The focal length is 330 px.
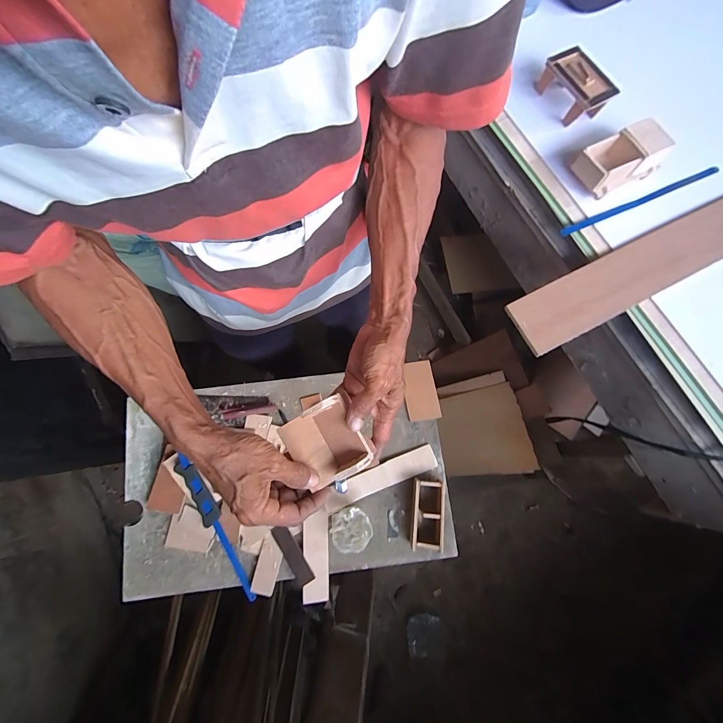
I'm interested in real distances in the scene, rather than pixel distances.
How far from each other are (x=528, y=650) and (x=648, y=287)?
112.3 cm

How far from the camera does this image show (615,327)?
537 mm

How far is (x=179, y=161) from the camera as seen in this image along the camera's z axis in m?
0.195

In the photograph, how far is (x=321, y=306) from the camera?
21.53 inches

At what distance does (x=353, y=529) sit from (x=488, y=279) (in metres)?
0.911

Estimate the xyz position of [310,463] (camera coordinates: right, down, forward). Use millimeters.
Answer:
(-54, 109, 353)

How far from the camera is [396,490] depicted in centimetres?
60.4

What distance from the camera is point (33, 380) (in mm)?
707

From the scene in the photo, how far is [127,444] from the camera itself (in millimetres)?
607

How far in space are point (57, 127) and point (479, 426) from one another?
105.9cm

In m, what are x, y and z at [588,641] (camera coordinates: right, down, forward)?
(0.665, 0.822, 0.977)

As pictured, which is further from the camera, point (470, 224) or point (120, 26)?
point (470, 224)

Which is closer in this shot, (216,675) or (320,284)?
(320,284)

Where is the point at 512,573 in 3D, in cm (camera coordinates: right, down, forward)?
(48.9, 68.8, 108.0)

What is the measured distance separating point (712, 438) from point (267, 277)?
0.660 meters

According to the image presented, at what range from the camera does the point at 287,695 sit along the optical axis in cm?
79.6

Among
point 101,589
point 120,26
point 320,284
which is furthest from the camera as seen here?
point 101,589

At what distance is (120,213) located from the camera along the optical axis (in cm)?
23.0

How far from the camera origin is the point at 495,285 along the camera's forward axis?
3.679 feet

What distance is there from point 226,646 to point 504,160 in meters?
1.272

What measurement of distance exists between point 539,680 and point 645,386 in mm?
996

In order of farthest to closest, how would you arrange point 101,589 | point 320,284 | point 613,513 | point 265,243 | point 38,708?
point 613,513
point 101,589
point 38,708
point 320,284
point 265,243
